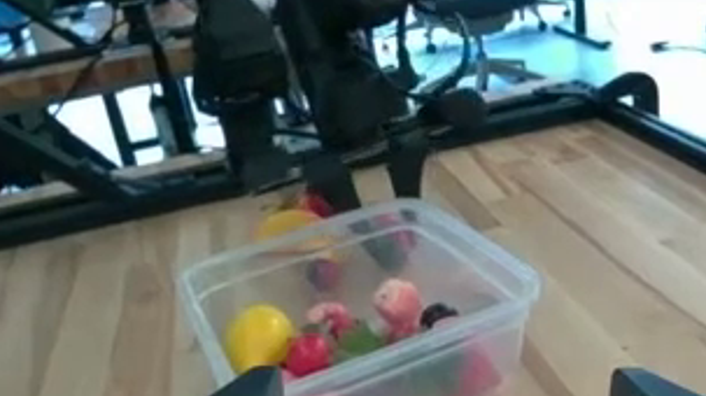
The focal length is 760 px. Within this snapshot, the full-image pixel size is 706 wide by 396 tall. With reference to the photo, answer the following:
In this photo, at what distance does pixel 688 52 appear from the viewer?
3784 millimetres

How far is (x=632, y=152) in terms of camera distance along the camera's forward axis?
0.716 m

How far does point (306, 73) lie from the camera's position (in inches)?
21.25

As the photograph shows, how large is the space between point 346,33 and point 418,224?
143 millimetres

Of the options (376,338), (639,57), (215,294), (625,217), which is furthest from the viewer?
(639,57)

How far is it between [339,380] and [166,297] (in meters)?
0.287

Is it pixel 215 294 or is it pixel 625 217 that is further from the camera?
pixel 625 217

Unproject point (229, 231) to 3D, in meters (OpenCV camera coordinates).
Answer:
(-0.111, 0.032, 0.698)

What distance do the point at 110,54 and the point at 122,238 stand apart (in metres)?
0.977

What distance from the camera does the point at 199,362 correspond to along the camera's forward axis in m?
0.492

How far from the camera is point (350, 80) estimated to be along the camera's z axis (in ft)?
1.712

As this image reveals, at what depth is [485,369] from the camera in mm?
378

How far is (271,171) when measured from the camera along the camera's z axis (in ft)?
1.776

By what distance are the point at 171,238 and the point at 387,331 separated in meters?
0.331

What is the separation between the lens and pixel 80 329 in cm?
56.5

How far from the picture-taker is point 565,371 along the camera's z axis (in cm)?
41.4

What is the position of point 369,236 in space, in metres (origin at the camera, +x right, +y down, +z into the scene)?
(0.011, 0.025, 0.485)

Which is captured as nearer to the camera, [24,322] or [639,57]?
[24,322]

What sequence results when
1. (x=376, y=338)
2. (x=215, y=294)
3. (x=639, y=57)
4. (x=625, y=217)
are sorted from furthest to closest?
(x=639, y=57) → (x=625, y=217) → (x=215, y=294) → (x=376, y=338)

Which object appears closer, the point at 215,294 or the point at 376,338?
the point at 376,338

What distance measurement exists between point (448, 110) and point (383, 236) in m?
0.125

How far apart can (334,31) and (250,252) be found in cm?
16.2

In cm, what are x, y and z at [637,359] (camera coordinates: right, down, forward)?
(16.0, 9.1, 41.1)
